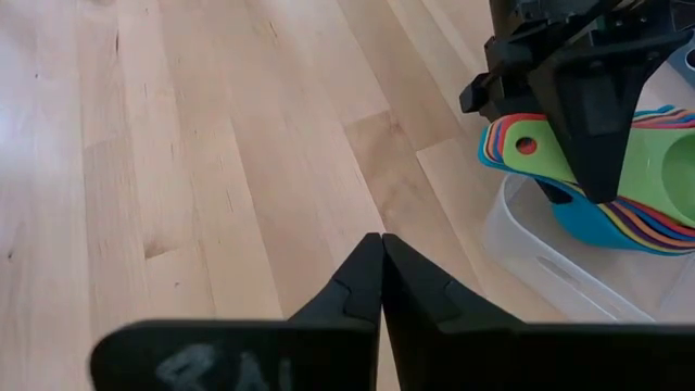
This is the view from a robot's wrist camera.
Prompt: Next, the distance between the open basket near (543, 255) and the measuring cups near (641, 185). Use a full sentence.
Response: From the open basket near (543, 255) to the measuring cups near (641, 185) it is 9.1 cm.

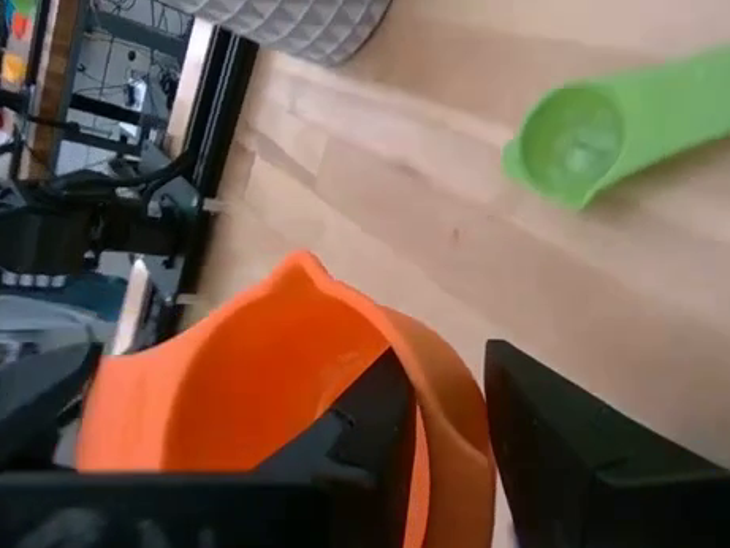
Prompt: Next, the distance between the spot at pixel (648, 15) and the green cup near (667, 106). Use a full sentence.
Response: From the spot at pixel (648, 15) to the green cup near (667, 106) it is 5.6 cm.

